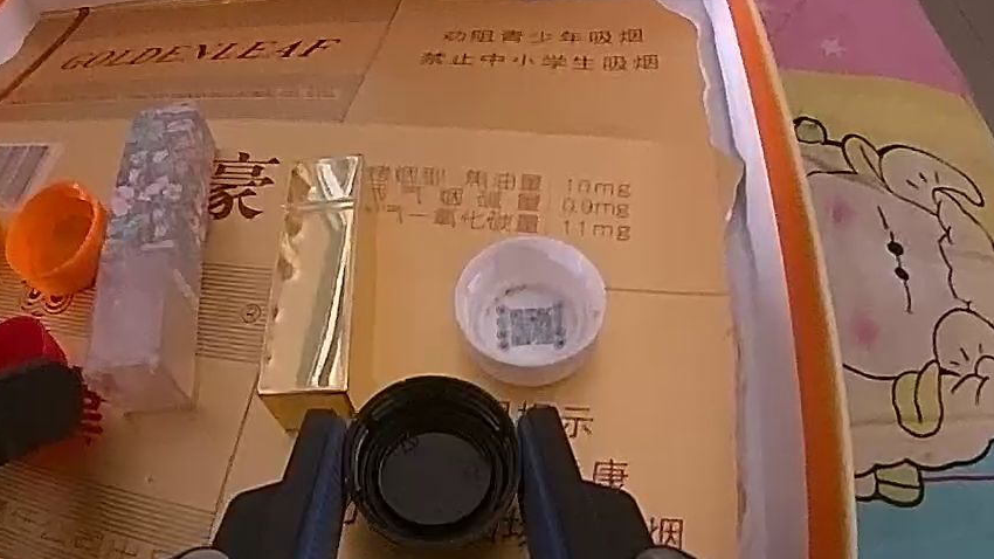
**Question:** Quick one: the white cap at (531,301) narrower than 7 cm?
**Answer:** Yep

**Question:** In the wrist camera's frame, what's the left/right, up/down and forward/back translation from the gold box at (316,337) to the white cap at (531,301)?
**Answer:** Right: 4.3 cm, then up: 0.6 cm, then forward: 1.0 cm

